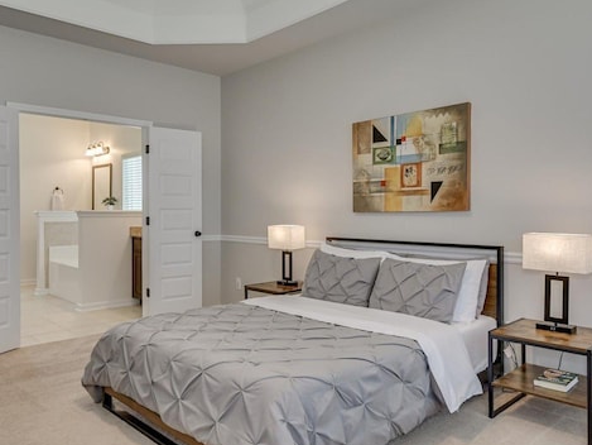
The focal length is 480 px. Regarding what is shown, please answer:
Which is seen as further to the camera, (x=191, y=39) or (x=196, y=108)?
(x=196, y=108)

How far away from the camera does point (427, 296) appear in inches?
127

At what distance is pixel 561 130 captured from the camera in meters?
3.18

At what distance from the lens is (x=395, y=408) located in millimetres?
2388

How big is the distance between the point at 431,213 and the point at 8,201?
3.60m

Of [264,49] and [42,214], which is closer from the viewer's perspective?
[264,49]

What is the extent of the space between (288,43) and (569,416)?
3793mm

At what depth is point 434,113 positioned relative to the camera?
3776mm

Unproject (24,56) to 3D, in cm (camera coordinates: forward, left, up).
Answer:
(433, 250, 153)

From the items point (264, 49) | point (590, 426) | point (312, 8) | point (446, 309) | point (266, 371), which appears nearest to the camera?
point (266, 371)

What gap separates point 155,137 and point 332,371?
3.72 m

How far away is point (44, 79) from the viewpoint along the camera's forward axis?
4.46 meters

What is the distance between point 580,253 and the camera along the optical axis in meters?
2.77

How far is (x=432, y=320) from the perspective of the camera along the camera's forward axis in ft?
10.3

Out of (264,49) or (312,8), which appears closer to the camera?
(312,8)

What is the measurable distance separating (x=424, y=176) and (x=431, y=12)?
4.27 ft

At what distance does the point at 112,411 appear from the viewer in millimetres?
2970

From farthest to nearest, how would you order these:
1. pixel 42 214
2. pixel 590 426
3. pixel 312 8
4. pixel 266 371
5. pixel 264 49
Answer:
1. pixel 42 214
2. pixel 264 49
3. pixel 312 8
4. pixel 590 426
5. pixel 266 371

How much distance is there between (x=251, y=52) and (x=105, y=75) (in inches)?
59.9

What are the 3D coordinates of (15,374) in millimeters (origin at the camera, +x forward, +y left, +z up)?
(3641, 2118, -1148)

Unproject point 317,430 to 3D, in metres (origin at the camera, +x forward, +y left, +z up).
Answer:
(2.01, -0.09, -0.85)

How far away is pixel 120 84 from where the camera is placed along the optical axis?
4978 millimetres

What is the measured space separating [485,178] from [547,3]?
1221 millimetres
